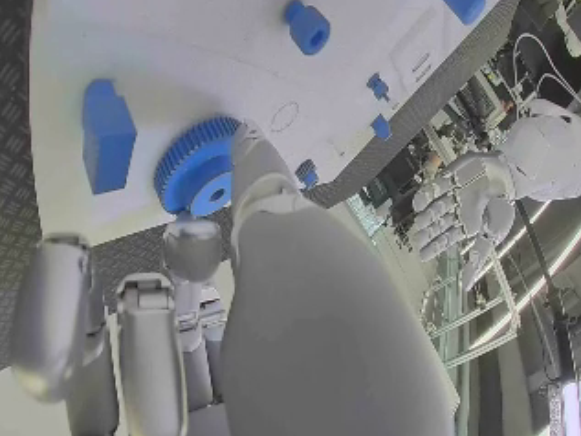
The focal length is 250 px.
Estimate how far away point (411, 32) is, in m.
0.144
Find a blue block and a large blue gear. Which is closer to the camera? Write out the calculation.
Blue block: at (109, 130), depth ≈ 6.0 cm
Large blue gear: at (191, 176), depth ≈ 12.0 cm
Comparison: 6.0 < 12.0
Closer to the camera: blue block
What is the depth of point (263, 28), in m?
0.086
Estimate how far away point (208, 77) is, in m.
0.094
